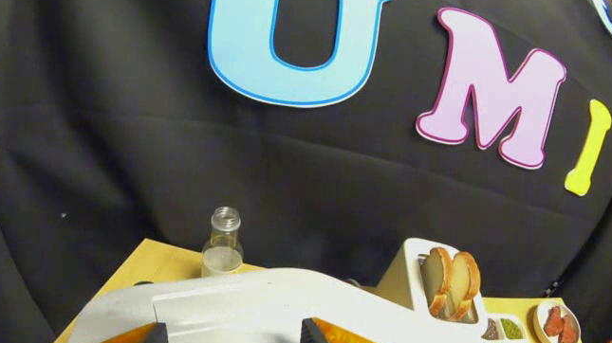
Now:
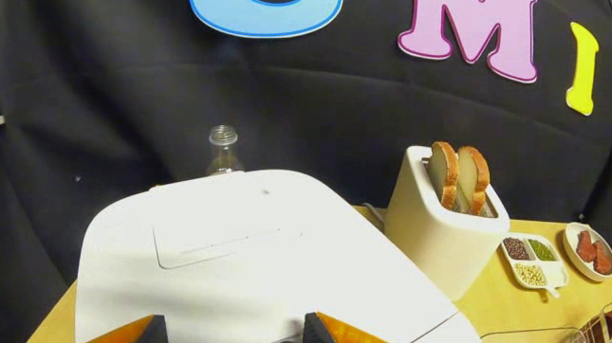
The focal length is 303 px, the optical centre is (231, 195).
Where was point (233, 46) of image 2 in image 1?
[246, 108]
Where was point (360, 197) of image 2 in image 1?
[348, 274]
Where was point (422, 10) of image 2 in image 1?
[448, 89]
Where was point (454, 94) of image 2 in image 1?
[459, 180]
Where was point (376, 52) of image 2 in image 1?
[391, 131]
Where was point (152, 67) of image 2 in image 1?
[156, 118]
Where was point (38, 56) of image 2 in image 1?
[37, 82]
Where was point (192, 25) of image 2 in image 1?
[206, 77]
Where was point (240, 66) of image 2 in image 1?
[250, 131]
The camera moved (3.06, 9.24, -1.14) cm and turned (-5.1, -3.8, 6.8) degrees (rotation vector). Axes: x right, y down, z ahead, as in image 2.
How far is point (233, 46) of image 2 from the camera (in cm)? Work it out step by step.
Same point in image 1: (246, 108)
Lens distortion: too large to triangulate
Depth ≈ 48.0 cm
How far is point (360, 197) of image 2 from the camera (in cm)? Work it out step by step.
Same point in image 1: (348, 274)
Lens distortion: too large to triangulate
Depth ≈ 61.9 cm
